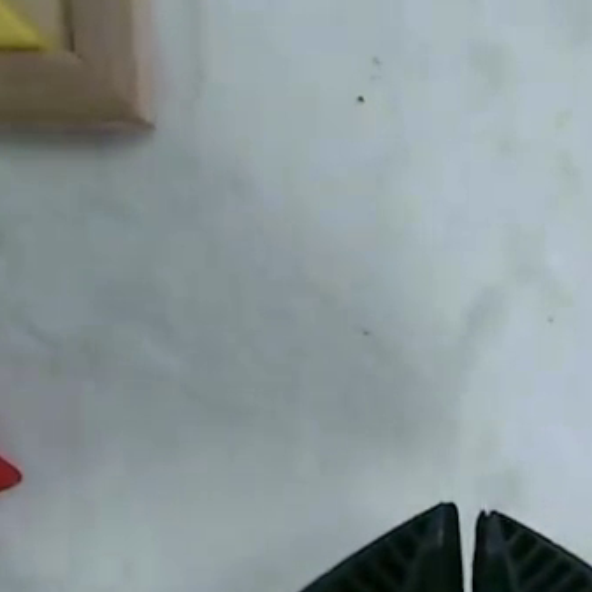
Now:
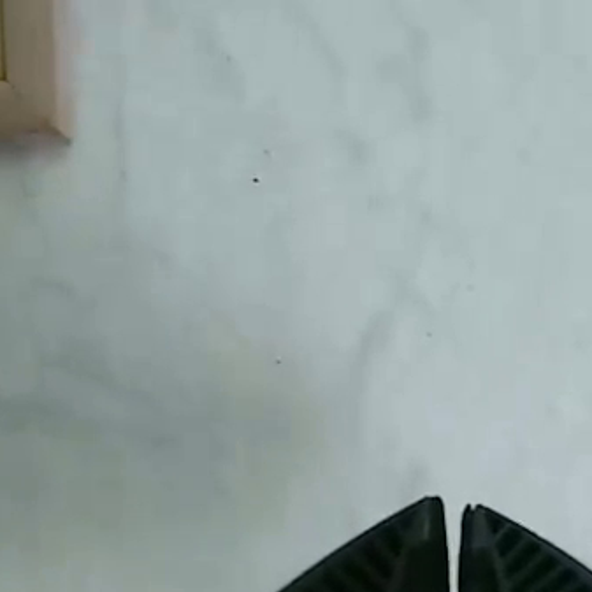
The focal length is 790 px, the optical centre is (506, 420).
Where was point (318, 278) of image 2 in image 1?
[427, 236]
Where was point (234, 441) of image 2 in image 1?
[309, 418]
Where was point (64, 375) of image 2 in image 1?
[119, 316]
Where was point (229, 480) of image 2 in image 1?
[299, 461]
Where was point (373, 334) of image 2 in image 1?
[483, 313]
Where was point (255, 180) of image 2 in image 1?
[363, 100]
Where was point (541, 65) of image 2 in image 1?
out of view
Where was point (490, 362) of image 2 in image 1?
out of view
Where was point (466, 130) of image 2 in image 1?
out of view
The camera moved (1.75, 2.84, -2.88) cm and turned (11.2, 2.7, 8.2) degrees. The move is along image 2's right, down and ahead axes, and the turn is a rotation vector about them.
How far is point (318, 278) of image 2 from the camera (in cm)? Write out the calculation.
Match in image 1: (427, 236)
Lens distortion: small
With the camera's turn undone = (427, 236) rotated by (-11.2, -2.7, -8.2) degrees = (377, 408)
Disparity in y = 408 - 278 = 130 px
Pixels from centre = 408 - 420 = -12 px
Depth = (focal length · move down - pixels from centre · move ahead) / disparity = (790 · 2.84 - (-12) · (-2.88)) / 130 = (2243.6 - 34.56) / 130 = 2209.04 / 130 = 17.0 cm
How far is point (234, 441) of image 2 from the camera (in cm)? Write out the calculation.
Match in image 1: (309, 418)
Lens distortion: small
With the camera's turn undone = (309, 418) rotated by (-11.2, -2.7, -8.2) degrees = (277, 607)
Disparity in y = 607 - 441 = 166 px
Pixels from centre = 607 - 420 = 187 px
Depth = (focal length · move down - pixels from centre · move ahead) / disparity = (790 · 2.84 - 187 · (-2.88)) / 166 = (2243.6 - (-538.56)) / 166 = 2782.16 / 166 = 16.8 cm
